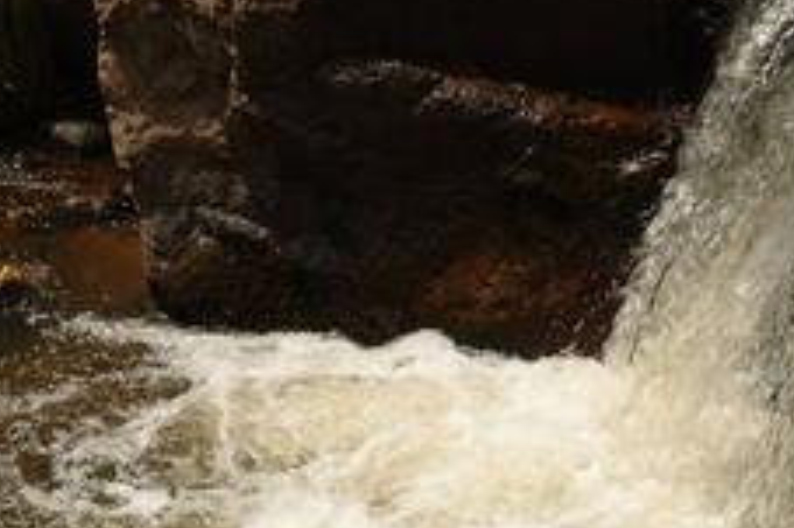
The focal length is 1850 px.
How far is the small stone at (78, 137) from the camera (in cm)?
907.8
